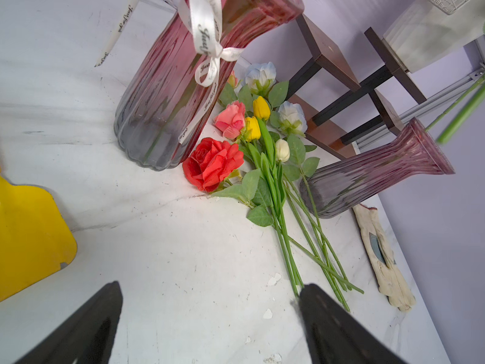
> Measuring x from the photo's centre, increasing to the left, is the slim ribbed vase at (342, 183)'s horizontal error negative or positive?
negative
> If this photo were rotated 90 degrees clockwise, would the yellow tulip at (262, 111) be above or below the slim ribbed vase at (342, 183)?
above
